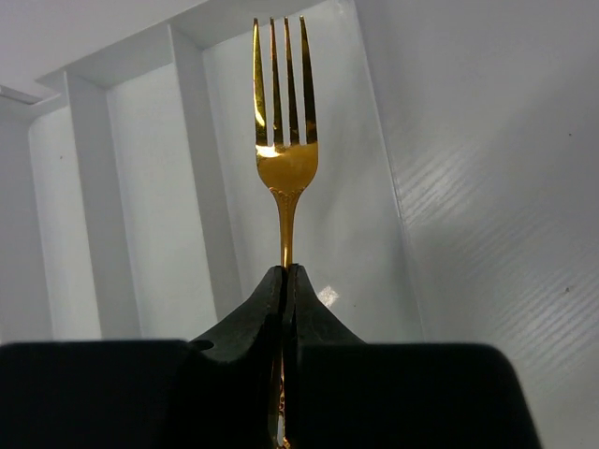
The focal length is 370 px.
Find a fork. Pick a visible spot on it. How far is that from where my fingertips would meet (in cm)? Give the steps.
Where the fingertips would meet: at (288, 275), depth ≈ 14.9 cm
Fork: at (287, 167), depth ≈ 14.9 cm
Forward = object depth − fingertip depth = 14.9 − 14.9 = 0.0 cm
Right of the fingertips ≈ 0.0 cm
Down from the fingertips ≈ -4.3 cm
Total distance = √(forward² + right² + down²) = √(0.0² + 0.0² + (-4.3)²) = 4.3 cm
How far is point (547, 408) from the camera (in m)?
0.17
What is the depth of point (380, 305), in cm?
19.7
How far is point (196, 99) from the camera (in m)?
0.23
